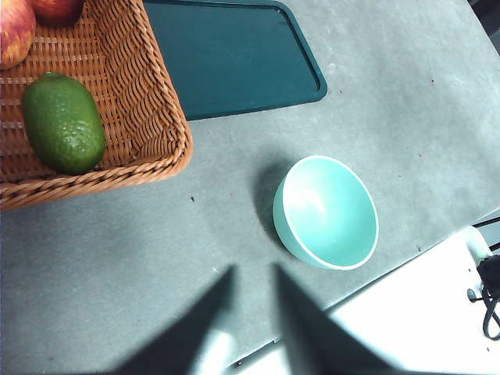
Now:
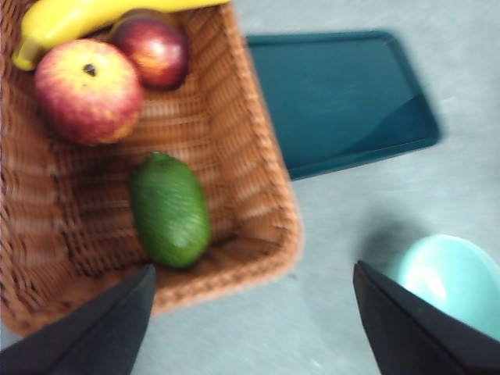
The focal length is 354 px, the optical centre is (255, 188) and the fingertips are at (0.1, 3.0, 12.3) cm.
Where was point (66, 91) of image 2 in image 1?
out of view
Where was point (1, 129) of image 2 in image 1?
out of view
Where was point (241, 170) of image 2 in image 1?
[137, 97]
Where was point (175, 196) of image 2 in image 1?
[67, 101]
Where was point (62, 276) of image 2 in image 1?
out of view
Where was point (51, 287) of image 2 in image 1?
out of view
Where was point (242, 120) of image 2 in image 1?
[137, 51]
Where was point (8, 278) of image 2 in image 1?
out of view
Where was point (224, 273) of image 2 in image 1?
[118, 171]
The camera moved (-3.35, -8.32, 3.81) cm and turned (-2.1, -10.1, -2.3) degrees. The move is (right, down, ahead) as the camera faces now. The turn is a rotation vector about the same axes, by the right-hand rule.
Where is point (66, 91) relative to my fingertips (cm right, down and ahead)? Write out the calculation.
Same point in image 1: out of view, so can't triangulate
Estimated depth ≈ 23.1 cm
Right of the camera = (x - centre x) × depth / focal length = (66 - 255) × 23.1 / 354 = -12.3 cm
Down from the camera = (y - centre y) × depth / focal length = (91 - 188) × 23.1 / 354 = -6.3 cm
From the fingertips = (right, down, depth) - fingertips = (-12.3, -6.3, 23.1) - (0.1, 3.0, 12.3) = (-12.4, -9.3, 10.8) cm
Would the fingertips close on that exact spot? no
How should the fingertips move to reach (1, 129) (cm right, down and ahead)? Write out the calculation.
Same point in image 1: out of view, so can't triangulate
Estimated depth ≈ 22.6 cm
Right of the camera = (x - centre x) × depth / focal length = (1 - 255) × 22.6 / 354 = -16.2 cm
Down from the camera = (y - centre y) × depth / focal length = (129 - 188) × 22.6 / 354 = -3.8 cm
From the fingertips = (right, down, depth) - fingertips = (-16.2, -3.8, 22.6) - (0.1, 3.0, 12.3) = (-16.3, -6.8, 10.3) cm
Would the fingertips close on that exact spot? no
